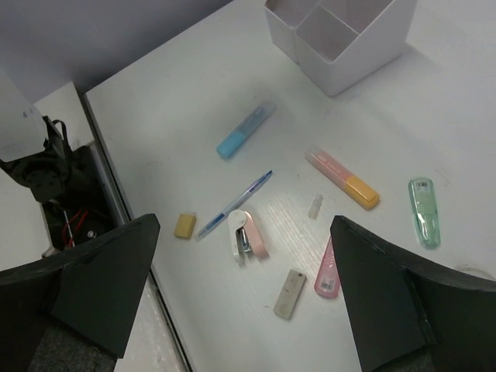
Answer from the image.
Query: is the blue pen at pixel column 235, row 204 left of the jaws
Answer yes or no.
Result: yes
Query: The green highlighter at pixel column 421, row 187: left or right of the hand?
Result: right
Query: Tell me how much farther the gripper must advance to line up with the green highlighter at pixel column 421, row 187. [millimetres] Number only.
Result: 155
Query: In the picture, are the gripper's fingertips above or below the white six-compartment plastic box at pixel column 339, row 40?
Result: below
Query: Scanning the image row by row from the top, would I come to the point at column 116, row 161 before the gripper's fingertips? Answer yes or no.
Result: yes
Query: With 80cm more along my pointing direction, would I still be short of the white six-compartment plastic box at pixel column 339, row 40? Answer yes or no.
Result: no
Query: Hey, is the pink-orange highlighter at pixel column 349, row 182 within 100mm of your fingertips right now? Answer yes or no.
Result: no
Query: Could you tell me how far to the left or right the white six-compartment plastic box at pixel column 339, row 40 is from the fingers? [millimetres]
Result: right 127
